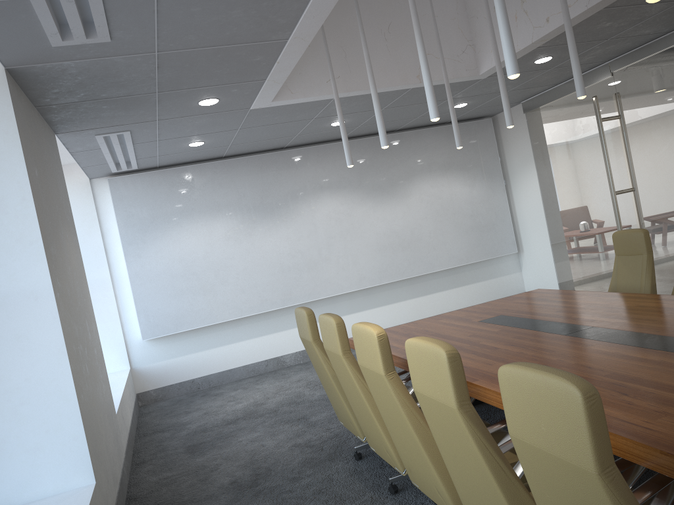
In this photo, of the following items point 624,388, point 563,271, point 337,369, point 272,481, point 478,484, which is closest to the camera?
point 478,484

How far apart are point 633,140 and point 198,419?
22.2 feet

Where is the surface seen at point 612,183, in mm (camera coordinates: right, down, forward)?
(3796, -948, 8044)

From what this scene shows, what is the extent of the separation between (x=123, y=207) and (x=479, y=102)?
5.63 meters

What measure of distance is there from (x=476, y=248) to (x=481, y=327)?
5398 millimetres

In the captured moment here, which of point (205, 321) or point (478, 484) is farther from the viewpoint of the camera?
point (205, 321)

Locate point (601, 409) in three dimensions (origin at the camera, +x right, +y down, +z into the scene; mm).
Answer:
(745, 444, 1644)

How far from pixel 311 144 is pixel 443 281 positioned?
3.35 meters

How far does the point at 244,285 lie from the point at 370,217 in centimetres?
238

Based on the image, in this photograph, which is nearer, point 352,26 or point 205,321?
point 352,26

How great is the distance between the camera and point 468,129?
1037cm

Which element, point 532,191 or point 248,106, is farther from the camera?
point 532,191

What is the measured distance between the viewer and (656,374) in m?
3.05

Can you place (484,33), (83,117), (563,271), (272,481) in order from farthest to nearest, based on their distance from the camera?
1. (563,271)
2. (484,33)
3. (83,117)
4. (272,481)

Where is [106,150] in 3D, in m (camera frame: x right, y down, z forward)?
(-2.77, -1.22, 7.03)

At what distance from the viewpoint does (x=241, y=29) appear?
4131 mm

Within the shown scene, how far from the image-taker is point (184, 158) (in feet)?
28.2

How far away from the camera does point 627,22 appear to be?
6.08m

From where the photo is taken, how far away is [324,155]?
9.59 m

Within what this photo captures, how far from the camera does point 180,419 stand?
299 inches

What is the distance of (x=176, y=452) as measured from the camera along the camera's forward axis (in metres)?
6.26

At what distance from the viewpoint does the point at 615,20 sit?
5.90 meters

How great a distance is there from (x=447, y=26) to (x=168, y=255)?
5090 mm
